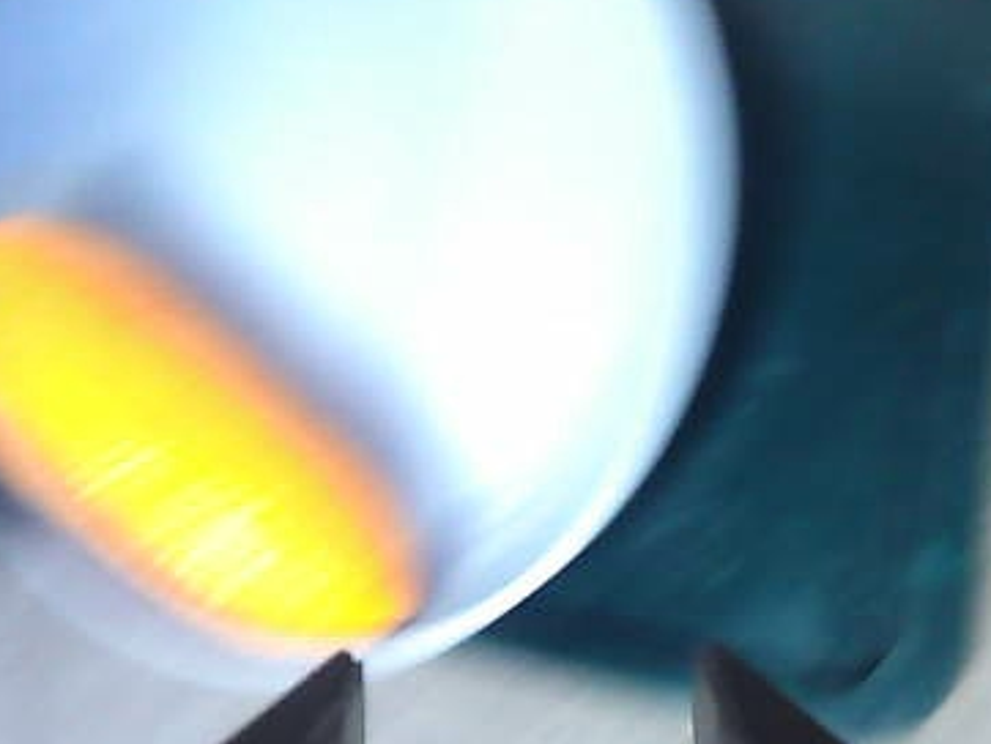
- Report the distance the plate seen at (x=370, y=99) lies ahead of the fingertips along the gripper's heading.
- 178 mm in the pointing direction.
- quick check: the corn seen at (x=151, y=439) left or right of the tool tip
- For the corn seen at (x=151, y=439), it's left.
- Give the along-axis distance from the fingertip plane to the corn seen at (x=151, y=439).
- About 126 mm along the axis.
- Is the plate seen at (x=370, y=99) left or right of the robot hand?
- I'm going with left.
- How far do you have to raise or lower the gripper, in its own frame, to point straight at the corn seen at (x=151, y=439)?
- Move the gripper 27 mm down.
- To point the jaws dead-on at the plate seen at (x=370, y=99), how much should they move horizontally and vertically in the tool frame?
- Go 35 mm left and 33 mm up.
